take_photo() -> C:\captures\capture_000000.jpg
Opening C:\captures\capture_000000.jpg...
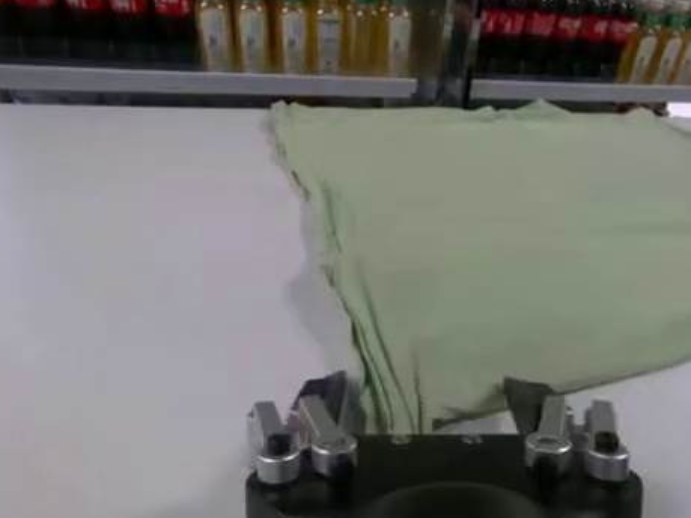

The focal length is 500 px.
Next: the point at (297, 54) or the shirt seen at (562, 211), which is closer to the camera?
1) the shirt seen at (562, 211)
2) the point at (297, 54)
1)
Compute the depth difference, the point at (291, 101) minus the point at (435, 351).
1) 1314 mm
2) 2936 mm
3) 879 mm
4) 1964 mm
3)
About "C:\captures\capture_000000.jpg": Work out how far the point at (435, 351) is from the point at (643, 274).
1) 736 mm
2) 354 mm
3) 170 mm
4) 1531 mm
3)
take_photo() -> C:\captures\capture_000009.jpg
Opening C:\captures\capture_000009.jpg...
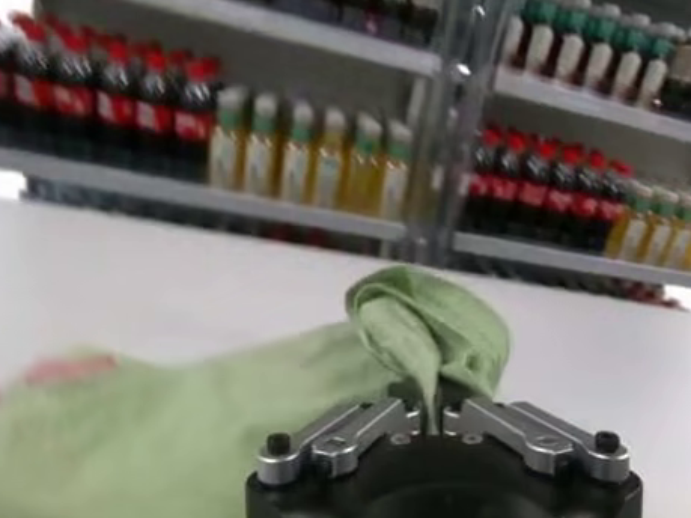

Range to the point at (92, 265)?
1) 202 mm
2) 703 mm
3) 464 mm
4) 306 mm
3)
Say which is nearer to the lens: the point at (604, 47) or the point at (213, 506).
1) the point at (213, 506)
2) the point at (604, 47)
1)
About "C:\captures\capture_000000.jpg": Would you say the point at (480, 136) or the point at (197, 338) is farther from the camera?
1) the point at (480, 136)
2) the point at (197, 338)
1)
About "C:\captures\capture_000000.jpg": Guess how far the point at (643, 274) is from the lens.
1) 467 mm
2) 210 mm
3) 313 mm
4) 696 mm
3)
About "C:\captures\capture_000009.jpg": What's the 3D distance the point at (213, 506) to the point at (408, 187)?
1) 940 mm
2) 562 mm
1)
